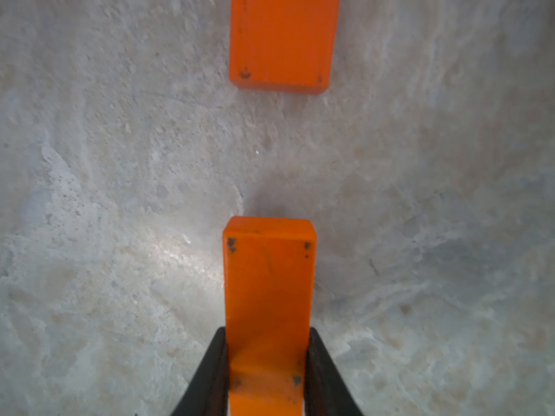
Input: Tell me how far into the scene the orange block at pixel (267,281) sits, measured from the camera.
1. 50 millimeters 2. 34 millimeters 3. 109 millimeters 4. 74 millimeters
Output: 4.
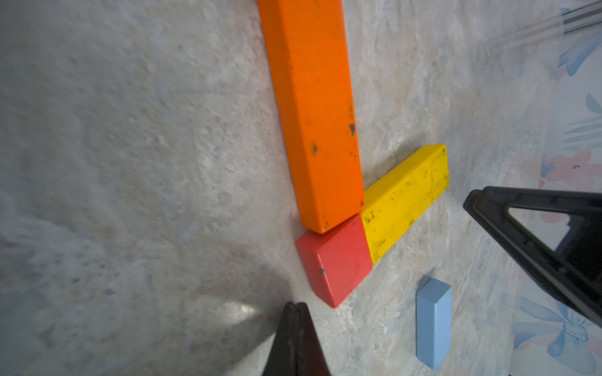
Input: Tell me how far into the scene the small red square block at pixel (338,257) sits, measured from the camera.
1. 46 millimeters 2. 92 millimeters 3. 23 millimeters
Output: 2.
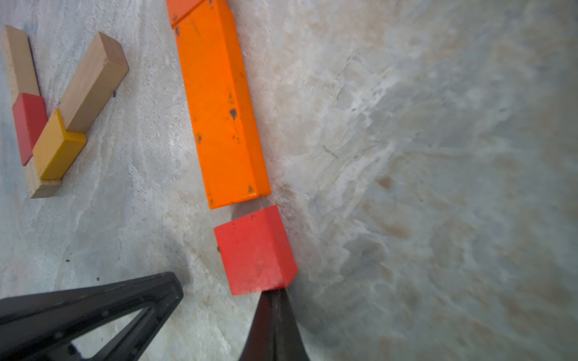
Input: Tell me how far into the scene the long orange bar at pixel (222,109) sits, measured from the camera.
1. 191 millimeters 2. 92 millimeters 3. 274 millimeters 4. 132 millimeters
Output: 2.
